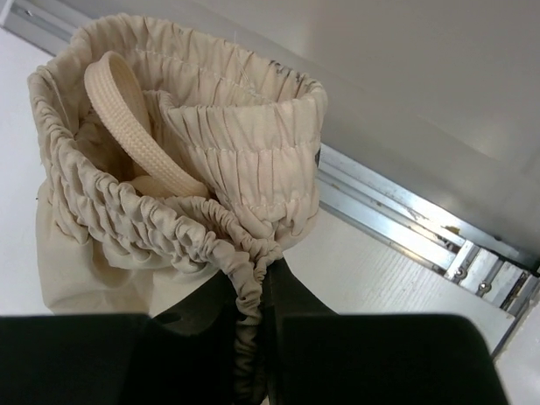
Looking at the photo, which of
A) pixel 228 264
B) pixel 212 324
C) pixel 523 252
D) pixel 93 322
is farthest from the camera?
pixel 523 252

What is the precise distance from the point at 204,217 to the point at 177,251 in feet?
0.05

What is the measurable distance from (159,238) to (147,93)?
0.07 metres

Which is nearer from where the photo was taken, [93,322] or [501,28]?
[93,322]

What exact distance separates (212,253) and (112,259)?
0.157 ft

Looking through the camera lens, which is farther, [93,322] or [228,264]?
[228,264]

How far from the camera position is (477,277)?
14.60 inches

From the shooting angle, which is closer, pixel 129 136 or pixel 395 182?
pixel 129 136

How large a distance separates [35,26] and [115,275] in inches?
15.30

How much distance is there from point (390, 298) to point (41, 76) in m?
0.35

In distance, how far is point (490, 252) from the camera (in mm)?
372

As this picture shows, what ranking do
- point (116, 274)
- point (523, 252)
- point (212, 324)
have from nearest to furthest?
point (212, 324)
point (116, 274)
point (523, 252)

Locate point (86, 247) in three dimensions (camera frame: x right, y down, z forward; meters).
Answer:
(-0.069, 0.017, 0.130)

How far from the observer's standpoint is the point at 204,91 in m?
0.15

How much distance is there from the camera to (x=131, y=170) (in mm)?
146

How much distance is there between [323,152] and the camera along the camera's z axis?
1.256 ft

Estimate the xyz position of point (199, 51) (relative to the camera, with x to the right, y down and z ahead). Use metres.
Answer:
(-0.029, -0.062, 0.141)

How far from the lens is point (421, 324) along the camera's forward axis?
0.108 ft

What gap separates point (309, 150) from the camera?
126 mm

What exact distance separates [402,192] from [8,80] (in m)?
0.46

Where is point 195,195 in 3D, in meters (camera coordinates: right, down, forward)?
(-0.028, -0.003, 0.130)

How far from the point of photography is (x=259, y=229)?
0.12 m

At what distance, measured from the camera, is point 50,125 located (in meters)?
0.12
